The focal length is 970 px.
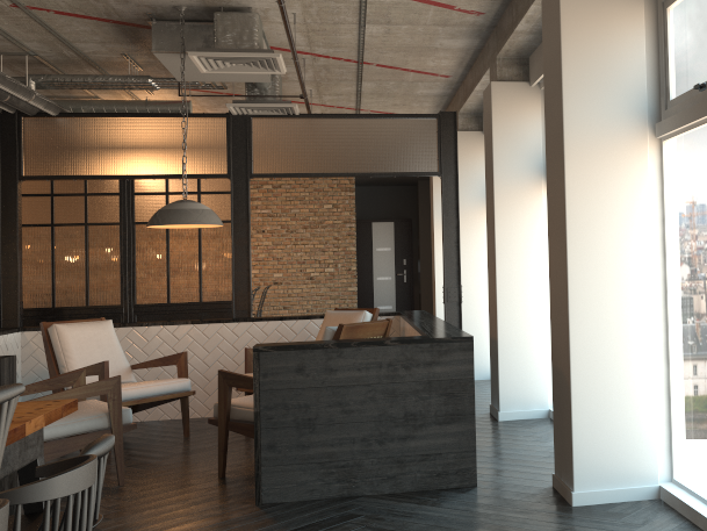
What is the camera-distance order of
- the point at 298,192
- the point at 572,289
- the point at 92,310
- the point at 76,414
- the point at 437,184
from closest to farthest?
1. the point at 572,289
2. the point at 76,414
3. the point at 92,310
4. the point at 437,184
5. the point at 298,192

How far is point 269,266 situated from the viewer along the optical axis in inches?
564

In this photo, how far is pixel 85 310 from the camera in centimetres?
1058

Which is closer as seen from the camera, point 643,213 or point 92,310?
point 643,213

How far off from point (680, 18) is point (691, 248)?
3.78ft

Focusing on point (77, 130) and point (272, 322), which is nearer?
point (272, 322)

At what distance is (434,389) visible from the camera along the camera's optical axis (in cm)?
535

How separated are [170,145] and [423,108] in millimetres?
3209

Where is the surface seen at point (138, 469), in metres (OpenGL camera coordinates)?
(-1.29, -1.28, -6.58)

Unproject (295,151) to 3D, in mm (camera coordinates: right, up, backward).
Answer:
(-520, 1091, -9565)

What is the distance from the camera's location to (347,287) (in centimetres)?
1432

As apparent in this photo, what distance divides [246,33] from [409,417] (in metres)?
3.21

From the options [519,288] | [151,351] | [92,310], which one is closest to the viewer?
[519,288]

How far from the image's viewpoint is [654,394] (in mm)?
4746

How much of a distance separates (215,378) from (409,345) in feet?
12.4

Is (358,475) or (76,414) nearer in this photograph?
(358,475)

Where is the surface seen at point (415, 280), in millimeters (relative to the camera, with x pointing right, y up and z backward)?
(1091, -262, -16916)

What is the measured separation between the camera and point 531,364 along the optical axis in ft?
24.7

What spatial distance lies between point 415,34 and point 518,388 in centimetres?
296

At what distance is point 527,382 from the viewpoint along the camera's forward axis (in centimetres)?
754

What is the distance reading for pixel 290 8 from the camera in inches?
281

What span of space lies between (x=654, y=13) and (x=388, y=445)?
270cm

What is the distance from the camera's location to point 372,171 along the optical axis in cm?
956
